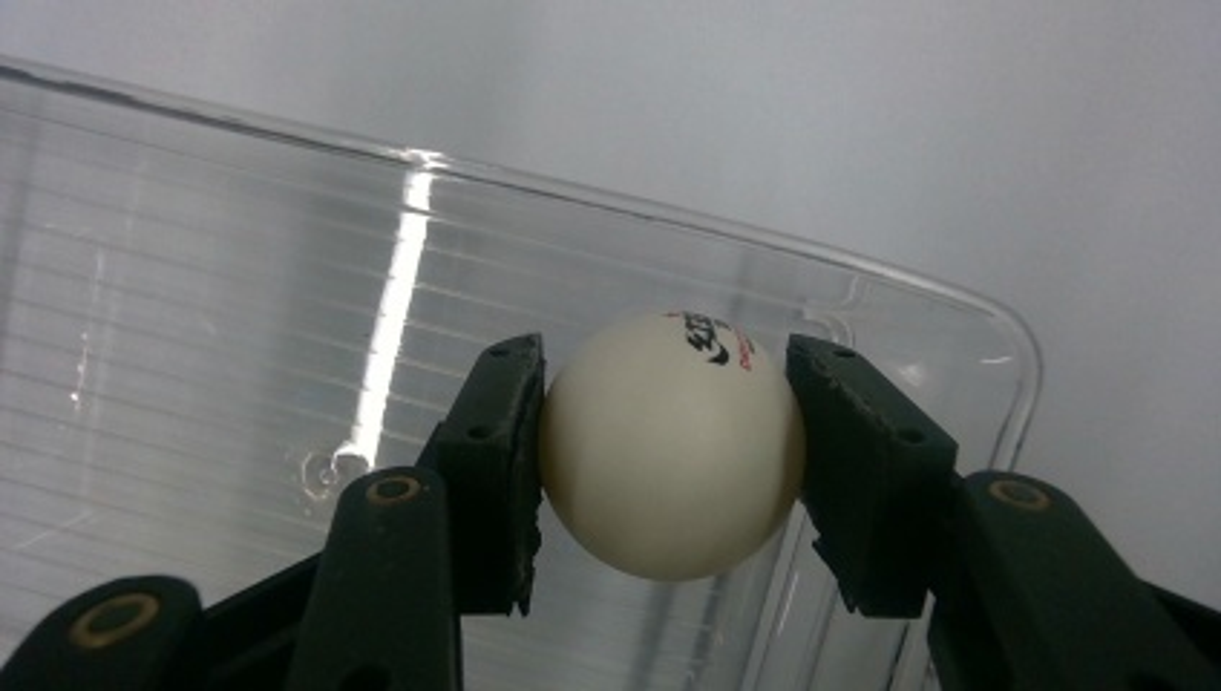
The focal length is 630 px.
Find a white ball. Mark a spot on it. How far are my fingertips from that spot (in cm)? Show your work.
Where the fingertips would meet: at (664, 387), depth ≈ 11.4 cm
White ball: at (672, 436), depth ≈ 6.9 cm
Ahead = object depth - fingertip depth = 6.9 - 11.4 = -4.5 cm
Right of the fingertips ≈ -0.3 cm
Down from the fingertips ≈ 0.3 cm
Distance = sqrt(ahead^2 + right^2 + down^2) = sqrt((-4.5)^2 + (-0.3)^2 + 0.3^2) = 4.5 cm
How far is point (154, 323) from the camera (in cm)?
17.7
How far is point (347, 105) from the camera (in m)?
0.168
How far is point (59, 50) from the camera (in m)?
0.171
